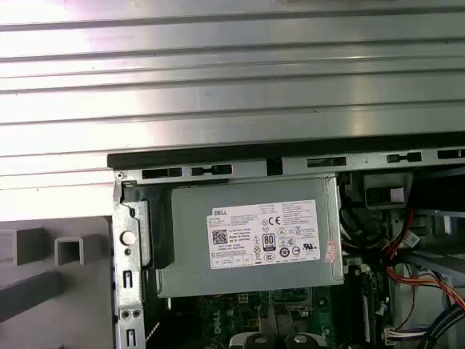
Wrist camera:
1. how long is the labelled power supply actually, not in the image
about 11.7 cm
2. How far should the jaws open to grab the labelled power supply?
about 7.5 cm
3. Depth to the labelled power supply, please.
about 22.2 cm
